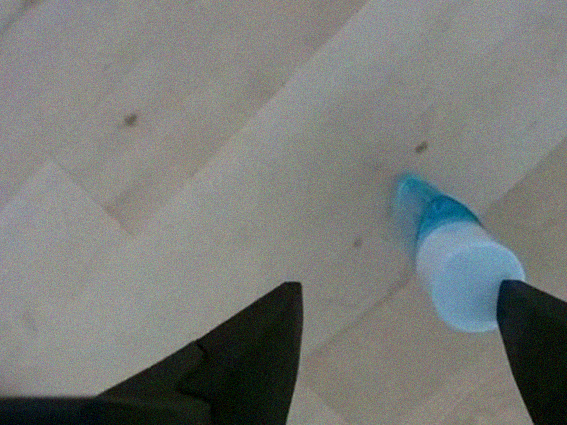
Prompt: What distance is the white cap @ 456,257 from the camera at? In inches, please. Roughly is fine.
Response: ~5 in

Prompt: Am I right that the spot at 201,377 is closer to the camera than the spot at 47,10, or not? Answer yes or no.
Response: yes

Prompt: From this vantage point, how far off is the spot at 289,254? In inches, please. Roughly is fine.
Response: ~8 in

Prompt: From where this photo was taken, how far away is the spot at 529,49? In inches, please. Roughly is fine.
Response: ~7 in

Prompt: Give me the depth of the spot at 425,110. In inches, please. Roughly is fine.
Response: ~7 in

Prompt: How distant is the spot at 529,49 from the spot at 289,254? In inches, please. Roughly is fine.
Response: ~5 in

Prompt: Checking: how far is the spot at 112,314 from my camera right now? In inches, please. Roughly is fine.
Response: ~9 in

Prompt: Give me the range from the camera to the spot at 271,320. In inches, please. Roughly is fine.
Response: ~3 in

